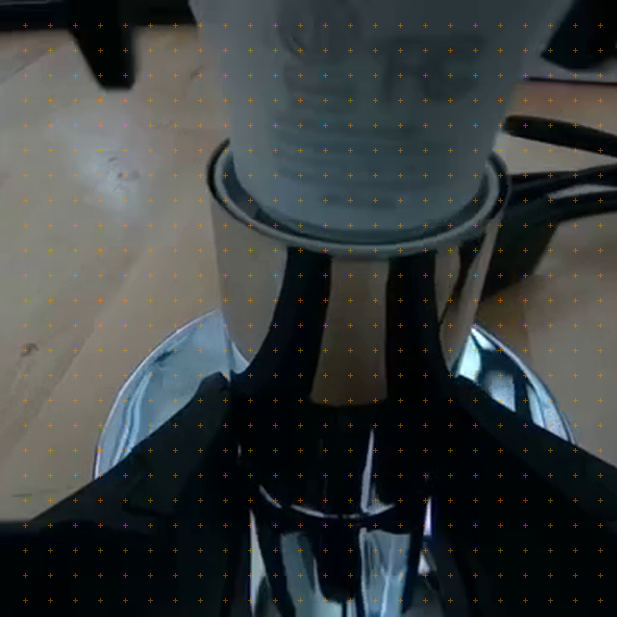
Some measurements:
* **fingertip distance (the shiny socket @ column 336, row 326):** 0.04 m.
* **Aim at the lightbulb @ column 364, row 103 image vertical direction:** Up.
